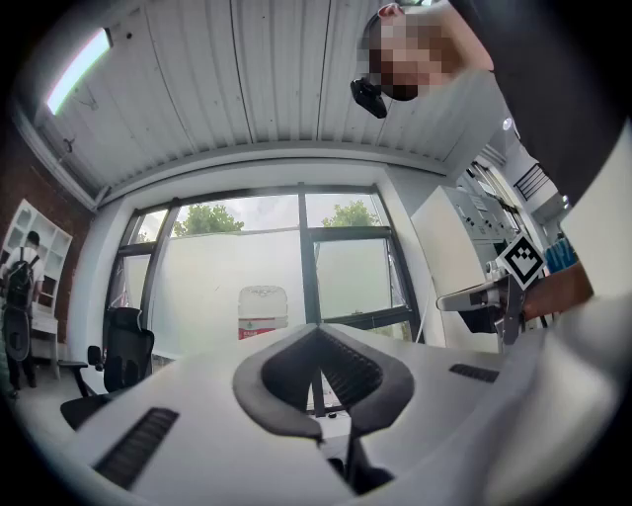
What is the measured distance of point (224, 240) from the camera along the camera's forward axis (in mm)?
1369

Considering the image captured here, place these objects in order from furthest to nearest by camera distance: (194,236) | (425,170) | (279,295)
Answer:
(425,170) → (194,236) → (279,295)

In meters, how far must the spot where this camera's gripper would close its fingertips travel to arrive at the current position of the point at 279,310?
0.58

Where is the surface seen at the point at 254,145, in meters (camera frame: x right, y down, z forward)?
(-0.634, -1.146, 1.334)

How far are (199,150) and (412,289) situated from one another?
2.68 m

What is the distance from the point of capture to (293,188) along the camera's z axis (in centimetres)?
164.0

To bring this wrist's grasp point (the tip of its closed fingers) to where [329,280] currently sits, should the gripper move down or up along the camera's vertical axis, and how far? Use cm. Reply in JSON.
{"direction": "down", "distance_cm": 19.8}

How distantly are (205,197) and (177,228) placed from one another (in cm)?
52.4

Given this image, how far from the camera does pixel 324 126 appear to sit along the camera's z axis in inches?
50.68

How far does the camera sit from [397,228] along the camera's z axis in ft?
4.51

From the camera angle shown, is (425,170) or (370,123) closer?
(370,123)

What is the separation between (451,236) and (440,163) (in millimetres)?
1729

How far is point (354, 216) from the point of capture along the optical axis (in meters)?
1.61

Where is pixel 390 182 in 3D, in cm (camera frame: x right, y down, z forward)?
(82.3, -74.8, 139.5)

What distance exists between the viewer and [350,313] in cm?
122.1

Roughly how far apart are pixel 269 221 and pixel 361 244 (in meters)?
0.98

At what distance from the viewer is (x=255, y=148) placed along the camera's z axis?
4.306 feet

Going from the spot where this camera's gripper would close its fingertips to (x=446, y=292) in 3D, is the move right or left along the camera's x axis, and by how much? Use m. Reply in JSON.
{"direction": "right", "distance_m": 0.934}

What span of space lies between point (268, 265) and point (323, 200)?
96.9 cm

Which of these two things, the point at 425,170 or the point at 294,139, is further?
the point at 425,170

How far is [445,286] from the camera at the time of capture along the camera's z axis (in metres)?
0.83

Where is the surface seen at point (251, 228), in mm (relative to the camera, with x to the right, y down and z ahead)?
(-632, -240, 1438)

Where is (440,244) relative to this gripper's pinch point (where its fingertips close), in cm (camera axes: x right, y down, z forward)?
(90.4, -10.9, 76.2)

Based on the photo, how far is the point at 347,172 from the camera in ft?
5.02

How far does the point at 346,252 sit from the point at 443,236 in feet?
2.75

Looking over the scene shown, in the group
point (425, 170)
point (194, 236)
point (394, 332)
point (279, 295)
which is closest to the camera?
point (279, 295)

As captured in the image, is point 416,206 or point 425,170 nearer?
point 416,206
